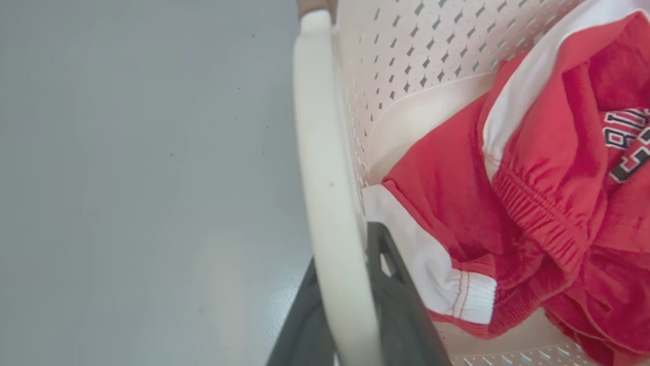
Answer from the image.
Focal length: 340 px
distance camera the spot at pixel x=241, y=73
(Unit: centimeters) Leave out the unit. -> 23.9
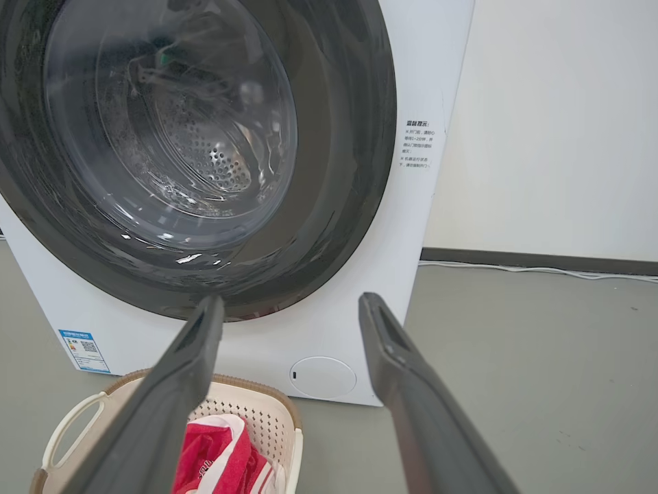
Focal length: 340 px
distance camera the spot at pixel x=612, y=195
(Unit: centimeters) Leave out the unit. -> 81.4
